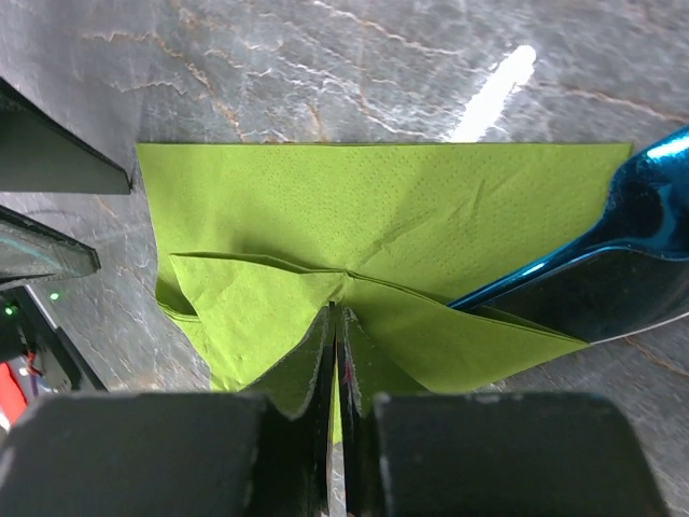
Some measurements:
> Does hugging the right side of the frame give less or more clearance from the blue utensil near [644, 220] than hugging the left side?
less
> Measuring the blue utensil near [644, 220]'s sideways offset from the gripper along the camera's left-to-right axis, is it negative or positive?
positive
